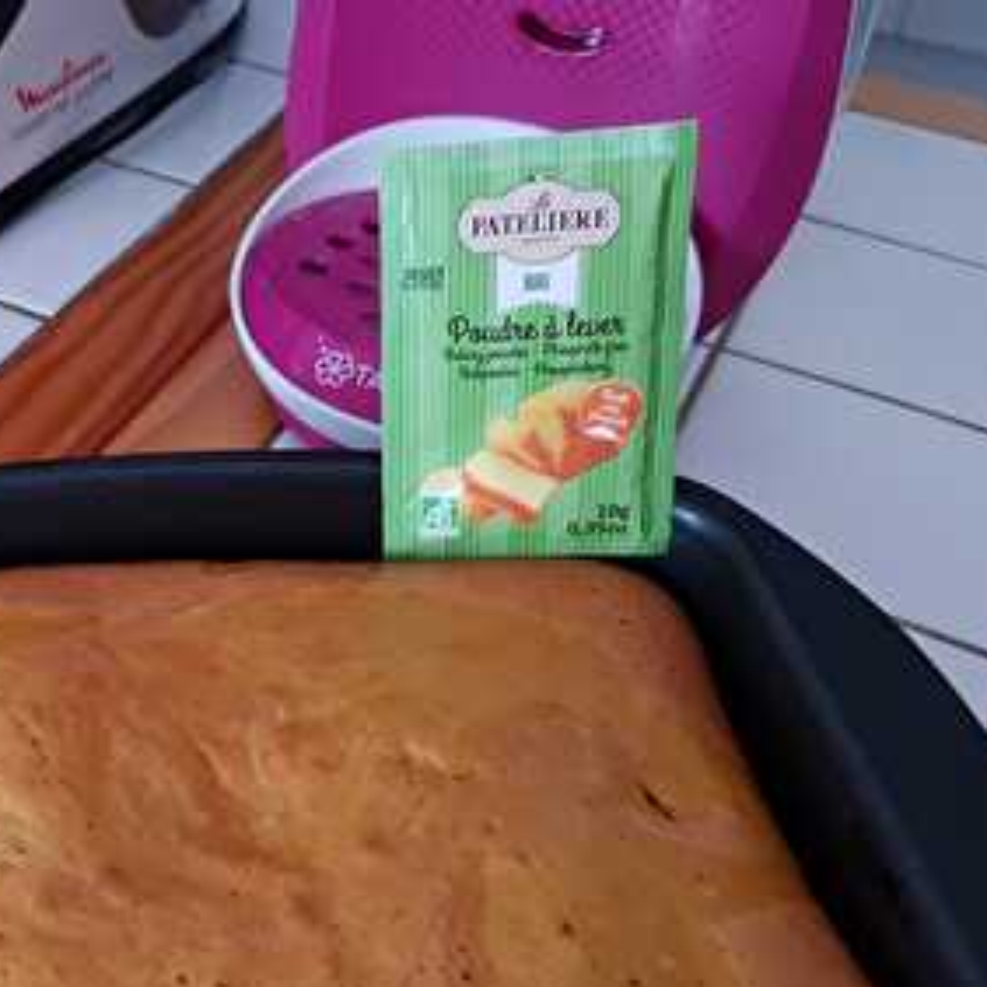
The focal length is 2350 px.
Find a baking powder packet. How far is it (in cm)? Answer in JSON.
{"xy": [533, 344], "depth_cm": 53.3}
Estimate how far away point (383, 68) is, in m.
0.648
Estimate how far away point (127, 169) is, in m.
0.783
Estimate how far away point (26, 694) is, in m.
0.523
